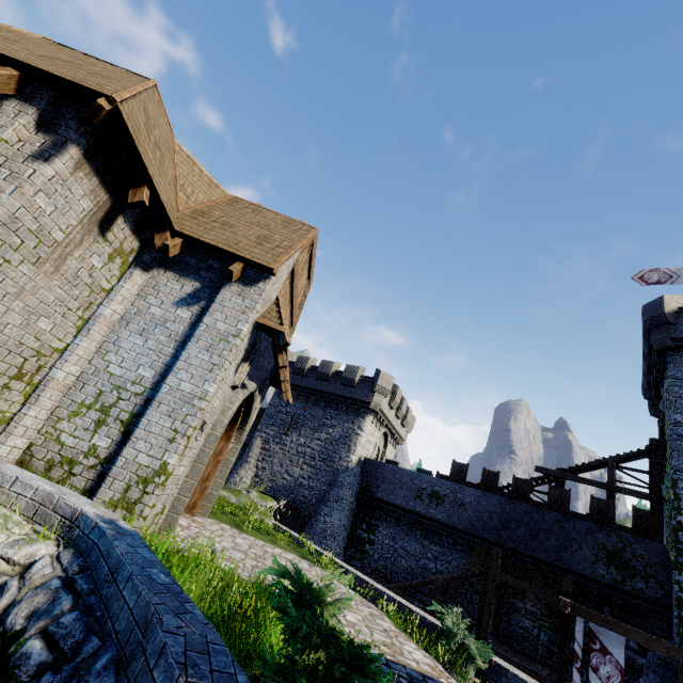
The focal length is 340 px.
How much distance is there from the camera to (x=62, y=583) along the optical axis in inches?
142

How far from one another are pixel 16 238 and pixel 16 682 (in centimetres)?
544

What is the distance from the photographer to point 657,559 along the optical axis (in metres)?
16.7

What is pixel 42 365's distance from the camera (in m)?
6.50

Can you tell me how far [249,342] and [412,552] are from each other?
21.2 m

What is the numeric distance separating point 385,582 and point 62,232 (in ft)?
77.8

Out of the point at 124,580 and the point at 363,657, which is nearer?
the point at 363,657

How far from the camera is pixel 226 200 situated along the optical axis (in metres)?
10.6

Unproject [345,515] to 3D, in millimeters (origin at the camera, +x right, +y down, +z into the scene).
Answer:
(264, 12350, 24172)

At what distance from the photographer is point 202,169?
1039cm

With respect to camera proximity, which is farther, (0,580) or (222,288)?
(222,288)

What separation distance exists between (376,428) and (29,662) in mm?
27058

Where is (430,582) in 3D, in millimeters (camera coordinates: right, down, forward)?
(4815, 13004, 18453)

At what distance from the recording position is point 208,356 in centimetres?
726

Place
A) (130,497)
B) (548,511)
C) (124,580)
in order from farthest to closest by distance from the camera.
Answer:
(548,511)
(130,497)
(124,580)

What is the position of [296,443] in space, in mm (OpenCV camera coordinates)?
(-3762, 8454, 28328)

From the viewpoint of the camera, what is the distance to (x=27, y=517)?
181 inches

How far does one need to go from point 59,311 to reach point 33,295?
0.66m

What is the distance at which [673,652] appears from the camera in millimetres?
11906

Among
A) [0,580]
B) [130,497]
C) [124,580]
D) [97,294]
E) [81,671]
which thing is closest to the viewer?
[81,671]

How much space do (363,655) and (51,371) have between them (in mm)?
7199

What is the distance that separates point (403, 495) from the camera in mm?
24250

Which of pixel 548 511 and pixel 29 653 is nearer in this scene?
pixel 29 653
